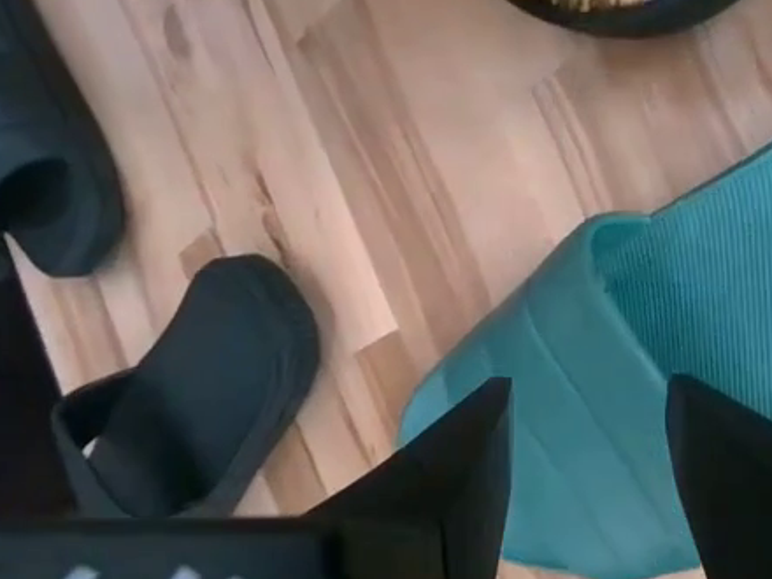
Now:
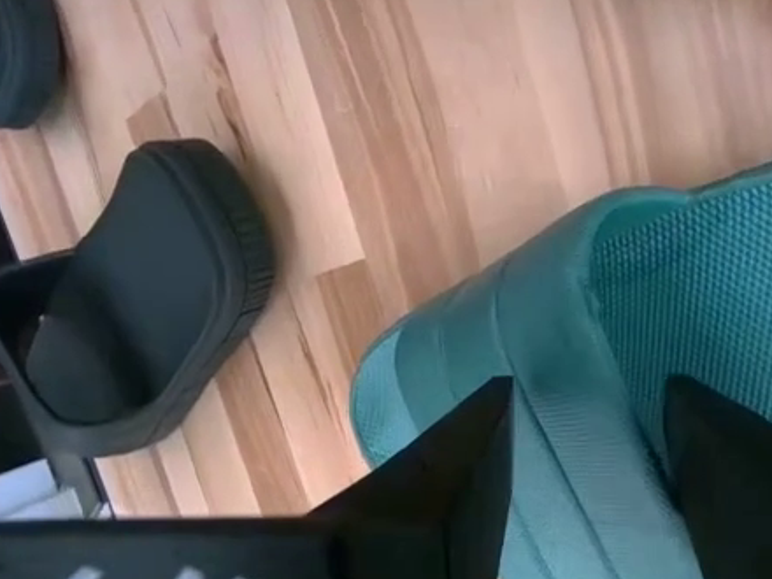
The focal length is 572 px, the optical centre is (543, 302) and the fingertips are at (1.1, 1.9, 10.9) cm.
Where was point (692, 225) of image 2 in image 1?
[652, 241]
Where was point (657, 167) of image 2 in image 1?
[621, 211]
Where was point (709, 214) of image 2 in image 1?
[668, 228]
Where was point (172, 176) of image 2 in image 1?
[235, 283]
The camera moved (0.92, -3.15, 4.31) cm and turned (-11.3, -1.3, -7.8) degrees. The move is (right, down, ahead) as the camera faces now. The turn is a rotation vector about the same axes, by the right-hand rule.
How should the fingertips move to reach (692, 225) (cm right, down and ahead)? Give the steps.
In image 1: (652, 241)
Lens distortion: small
Without the rotation = (652, 241) rotated by (11.3, 1.3, 7.8) degrees = (686, 140)
Parallax in y = 140 − 225 = -85 px
Pixels from centre = 140 − 302 = -162 px
Depth = (focal length × move down − pixels from centre × move ahead) / parallax = (572 × (-3.15) − (-162) × 4.31) / (-85) = (-1801.8 − (-698.22)) / (-85) = -1103.58 / (-85) = 13.0 cm
Right of the camera = (x − centre x) × depth / focal length = (692 − 543) × 13.0 / 572 = 3.4 cm
Down from the camera = (y − centre y) × depth / focal length = (225 − 302) × 13.0 / 572 = -1.8 cm
Offset = (right, down, depth) − fingertips = (3.4, -1.8, 13.0) − (1.1, 1.9, 10.9) = (2.3, -3.7, 2.1) cm
Is that point where the fingertips would close? no
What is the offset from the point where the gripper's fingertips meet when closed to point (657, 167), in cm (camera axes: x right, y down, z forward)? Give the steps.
In image 1: (621, 211)
Lens distortion: small
Without the rotation = (621, 211) rotated by (11.3, 1.3, 7.8) degrees = (659, 103)
Parallax in y = 103 − 167 = -64 px
Pixels from centre = 103 − 302 = -199 px
Depth = (focal length × move down − pixels from centre × move ahead) / parallax = (572 × (-3.15) − (-199) × 4.31) / (-64) = (-1801.8 − (-857.69)) / (-64) = -944.11 / (-64) = 14.8 cm
Right of the camera = (x − centre x) × depth / focal length = (657 − 543) × 14.8 / 572 = 2.9 cm
Down from the camera = (y − centre y) × depth / focal length = (167 − 302) × 14.8 / 572 = -3.5 cm
Offset = (right, down, depth) − fingertips = (2.9, -3.5, 14.8) − (1.1, 1.9, 10.9) = (1.8, -5.4, 3.9) cm
Is that point where the fingertips would close? no
